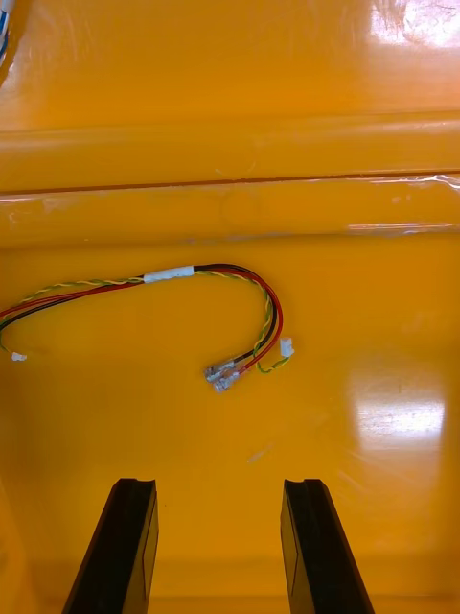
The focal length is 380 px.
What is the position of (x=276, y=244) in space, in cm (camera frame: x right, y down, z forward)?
(2.5, -2.9, 17.5)

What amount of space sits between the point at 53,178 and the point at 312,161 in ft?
0.237

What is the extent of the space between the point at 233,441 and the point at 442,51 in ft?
0.678

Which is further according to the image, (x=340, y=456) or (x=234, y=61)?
(x=340, y=456)

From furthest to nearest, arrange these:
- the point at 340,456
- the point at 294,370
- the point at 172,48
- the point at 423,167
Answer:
the point at 340,456, the point at 294,370, the point at 172,48, the point at 423,167

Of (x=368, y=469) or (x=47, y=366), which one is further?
(x=368, y=469)

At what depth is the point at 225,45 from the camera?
147 millimetres

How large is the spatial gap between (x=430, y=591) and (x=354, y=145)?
311mm

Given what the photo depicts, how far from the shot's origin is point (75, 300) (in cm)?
18.6

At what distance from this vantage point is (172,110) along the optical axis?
155 mm

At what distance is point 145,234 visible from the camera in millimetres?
112

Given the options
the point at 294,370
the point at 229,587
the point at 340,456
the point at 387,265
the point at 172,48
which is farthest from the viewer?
the point at 229,587

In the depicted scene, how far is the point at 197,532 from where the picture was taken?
0.243 m

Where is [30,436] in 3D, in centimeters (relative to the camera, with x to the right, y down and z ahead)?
(-11.1, 7.5, 21.6)

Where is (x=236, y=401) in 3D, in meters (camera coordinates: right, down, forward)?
(0.008, 0.052, 0.206)

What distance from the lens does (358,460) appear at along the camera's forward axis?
8.68 inches

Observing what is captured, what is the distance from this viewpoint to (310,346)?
0.636 feet

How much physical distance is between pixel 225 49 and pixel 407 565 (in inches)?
12.63

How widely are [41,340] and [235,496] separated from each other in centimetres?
14.7

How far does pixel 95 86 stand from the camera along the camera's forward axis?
0.499ft

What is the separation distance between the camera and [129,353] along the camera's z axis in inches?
7.72

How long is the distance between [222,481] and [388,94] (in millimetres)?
216

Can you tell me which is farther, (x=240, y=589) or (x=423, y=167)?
(x=240, y=589)
